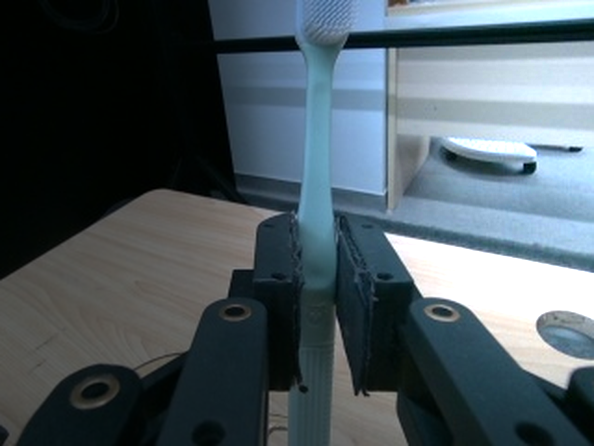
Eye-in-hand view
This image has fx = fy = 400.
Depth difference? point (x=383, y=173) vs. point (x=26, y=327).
117.2 centimetres

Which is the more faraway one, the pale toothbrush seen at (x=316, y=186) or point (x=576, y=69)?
point (x=576, y=69)

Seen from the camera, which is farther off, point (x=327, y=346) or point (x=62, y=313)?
point (x=62, y=313)

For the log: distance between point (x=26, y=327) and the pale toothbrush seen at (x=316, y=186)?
40.4 centimetres

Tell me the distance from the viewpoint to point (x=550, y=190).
161.3 centimetres

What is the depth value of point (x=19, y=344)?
36.4 centimetres

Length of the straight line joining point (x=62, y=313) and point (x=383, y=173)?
131.8 centimetres

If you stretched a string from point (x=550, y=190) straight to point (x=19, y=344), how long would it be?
178.5 centimetres

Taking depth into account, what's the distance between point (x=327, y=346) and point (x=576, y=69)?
136.7 centimetres

